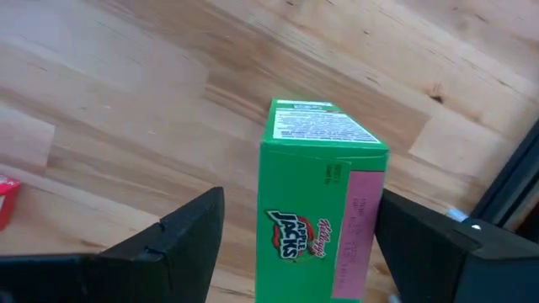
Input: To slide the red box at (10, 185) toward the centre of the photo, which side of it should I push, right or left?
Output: Left
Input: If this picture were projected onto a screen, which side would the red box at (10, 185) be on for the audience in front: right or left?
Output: Left
